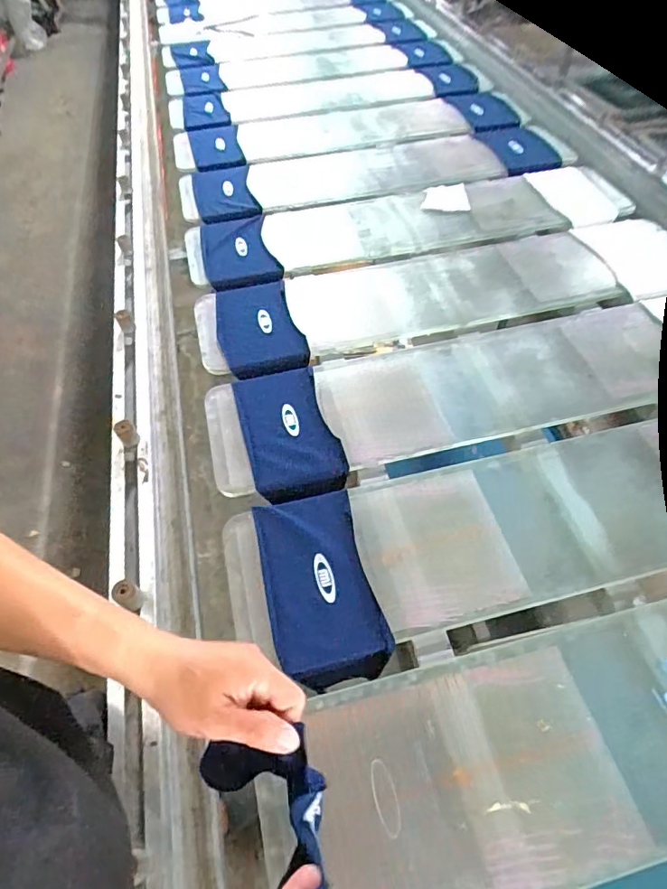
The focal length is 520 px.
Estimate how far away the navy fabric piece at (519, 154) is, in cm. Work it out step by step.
Edges: (475, 135), (562, 165)
Actual span ≈ 22.5 cm
Apparent span = √((562 − 475)² + (165 − 135)²) = 92 px
Distance = focal length × actual span ÷ apparent span = 520 × 22.5 ÷ 92 = 127.2 cm
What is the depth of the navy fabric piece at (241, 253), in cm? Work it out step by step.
Edges: (205, 276), (281, 264)
Actual span ≈ 15.5 cm
Apparent span = √((281 − 205)² + (276 − 264)²) = 77 px
Distance = focal length × actual span ÷ apparent span = 520 × 15.5 ÷ 77 = 104.7 cm
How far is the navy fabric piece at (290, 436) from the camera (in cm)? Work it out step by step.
Edges: (273, 374), (304, 498)
Actual span ≈ 18.5 cm
Apparent span = √((304 − 273)² + (498 − 374)²) = 128 px
Distance = focal length × actual span ÷ apparent span = 520 × 18.5 ÷ 128 = 75.2 cm
